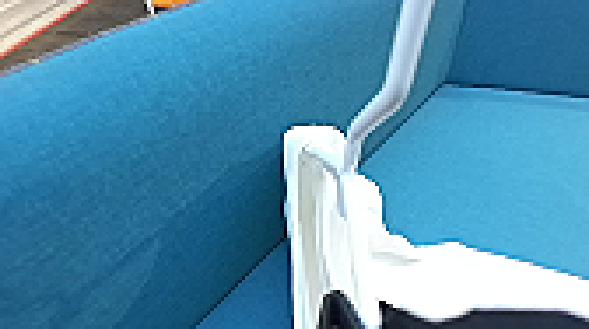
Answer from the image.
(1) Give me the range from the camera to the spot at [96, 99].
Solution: 25.0 cm
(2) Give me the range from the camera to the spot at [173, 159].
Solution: 29.7 cm
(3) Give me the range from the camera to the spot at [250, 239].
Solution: 42.8 cm
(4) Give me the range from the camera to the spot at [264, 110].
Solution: 36.1 cm
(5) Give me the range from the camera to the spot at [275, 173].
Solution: 41.4 cm
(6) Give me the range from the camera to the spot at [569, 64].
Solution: 67.9 cm
